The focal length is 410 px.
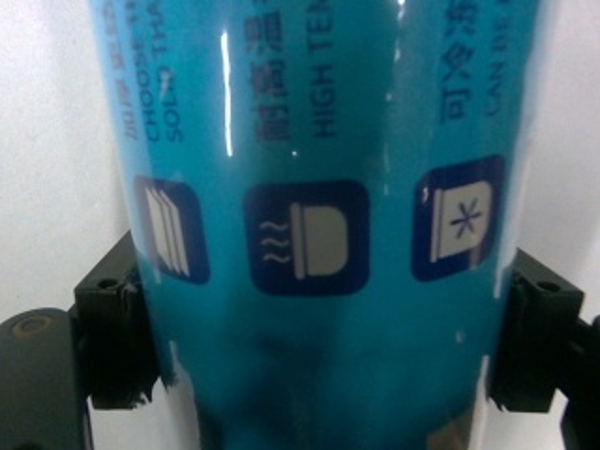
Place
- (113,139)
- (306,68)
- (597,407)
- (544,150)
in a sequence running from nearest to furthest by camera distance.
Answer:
1. (306,68)
2. (597,407)
3. (113,139)
4. (544,150)

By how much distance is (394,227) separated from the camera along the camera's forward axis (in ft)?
0.16

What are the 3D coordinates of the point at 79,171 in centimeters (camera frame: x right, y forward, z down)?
(-5.0, 8.8, -1.2)

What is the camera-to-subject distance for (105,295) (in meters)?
0.06

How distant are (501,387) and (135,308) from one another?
0.07 meters

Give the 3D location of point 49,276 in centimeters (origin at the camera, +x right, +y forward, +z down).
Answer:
(-6.2, 9.5, 1.3)

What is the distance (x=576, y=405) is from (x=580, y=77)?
7.5 cm

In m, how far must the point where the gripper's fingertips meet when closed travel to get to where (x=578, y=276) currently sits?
0.08

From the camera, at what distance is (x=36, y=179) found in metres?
0.09

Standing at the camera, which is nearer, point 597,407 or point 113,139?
point 597,407

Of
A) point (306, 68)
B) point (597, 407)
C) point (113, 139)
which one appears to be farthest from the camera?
point (113, 139)

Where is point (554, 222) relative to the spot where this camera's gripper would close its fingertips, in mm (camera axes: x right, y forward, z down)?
(70, 3, -7)

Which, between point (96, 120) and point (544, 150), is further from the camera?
point (544, 150)

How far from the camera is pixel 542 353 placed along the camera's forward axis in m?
0.07

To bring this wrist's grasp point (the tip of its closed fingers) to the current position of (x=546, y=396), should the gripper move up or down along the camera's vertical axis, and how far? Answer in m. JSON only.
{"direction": "down", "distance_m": 0.025}

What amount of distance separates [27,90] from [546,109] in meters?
0.12

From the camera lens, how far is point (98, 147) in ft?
0.28

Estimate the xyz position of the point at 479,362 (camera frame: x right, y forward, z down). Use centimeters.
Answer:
(2.7, 6.5, 2.1)

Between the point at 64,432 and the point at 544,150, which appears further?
the point at 544,150

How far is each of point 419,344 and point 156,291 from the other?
0.125 ft

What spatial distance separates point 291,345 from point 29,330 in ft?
0.14

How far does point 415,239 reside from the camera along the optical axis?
5.0 cm

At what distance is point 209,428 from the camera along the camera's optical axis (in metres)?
0.06

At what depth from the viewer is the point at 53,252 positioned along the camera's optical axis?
0.09m

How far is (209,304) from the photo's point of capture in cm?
5.3

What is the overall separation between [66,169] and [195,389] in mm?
59

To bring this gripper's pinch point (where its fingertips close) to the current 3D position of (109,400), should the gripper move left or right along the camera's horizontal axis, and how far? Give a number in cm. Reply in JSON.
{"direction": "left", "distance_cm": 3.3}
